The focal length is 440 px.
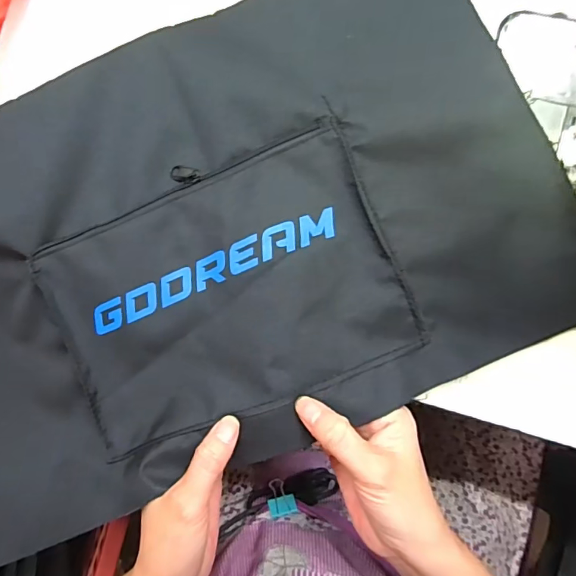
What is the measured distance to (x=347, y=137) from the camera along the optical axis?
0.315 meters

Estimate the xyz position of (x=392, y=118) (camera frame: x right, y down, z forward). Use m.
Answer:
(0.071, -0.122, 0.326)

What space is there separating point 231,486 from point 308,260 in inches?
10.82

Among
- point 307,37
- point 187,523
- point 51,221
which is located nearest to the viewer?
point 187,523

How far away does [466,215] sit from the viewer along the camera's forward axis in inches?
13.05

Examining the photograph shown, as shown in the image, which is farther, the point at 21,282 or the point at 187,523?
the point at 21,282

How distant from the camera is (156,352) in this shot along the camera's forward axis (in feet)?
0.980

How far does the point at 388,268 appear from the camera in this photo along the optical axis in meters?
0.305

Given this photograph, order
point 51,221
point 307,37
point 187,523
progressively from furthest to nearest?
point 307,37 > point 51,221 > point 187,523

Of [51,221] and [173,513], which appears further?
[51,221]

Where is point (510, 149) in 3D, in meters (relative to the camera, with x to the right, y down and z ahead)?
(0.152, -0.099, 0.337)

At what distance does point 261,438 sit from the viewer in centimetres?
28.3

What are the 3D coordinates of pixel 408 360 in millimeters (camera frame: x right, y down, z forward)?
(74, 46, 306)

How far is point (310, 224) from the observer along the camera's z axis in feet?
0.992

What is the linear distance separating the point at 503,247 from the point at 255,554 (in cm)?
31.9

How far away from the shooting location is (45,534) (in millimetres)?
282

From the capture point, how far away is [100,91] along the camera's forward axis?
11.72 inches

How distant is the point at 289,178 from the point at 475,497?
1.264 ft

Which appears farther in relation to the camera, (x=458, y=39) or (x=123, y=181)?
(x=458, y=39)

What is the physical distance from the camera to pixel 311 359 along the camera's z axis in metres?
0.289

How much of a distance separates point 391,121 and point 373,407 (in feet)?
0.648

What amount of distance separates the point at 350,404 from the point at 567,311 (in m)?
0.171

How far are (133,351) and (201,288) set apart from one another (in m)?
0.067
